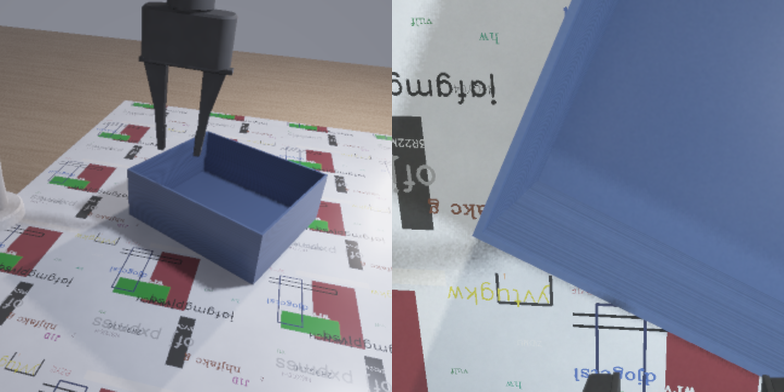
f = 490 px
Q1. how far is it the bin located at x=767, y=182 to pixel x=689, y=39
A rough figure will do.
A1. Roughly 0.08 m.

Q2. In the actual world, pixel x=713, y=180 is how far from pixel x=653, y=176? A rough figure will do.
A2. Roughly 0.03 m.

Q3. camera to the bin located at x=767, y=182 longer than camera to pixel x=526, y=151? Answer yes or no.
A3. Yes.

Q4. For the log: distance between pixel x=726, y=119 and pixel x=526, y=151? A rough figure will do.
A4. Roughly 0.11 m.

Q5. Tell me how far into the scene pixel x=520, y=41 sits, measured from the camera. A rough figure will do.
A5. Roughly 0.26 m.

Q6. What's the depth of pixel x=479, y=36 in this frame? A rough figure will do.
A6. Roughly 0.26 m.

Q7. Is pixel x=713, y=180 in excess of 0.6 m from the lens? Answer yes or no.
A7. No.

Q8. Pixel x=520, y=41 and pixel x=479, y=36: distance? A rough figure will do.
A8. Roughly 0.02 m.

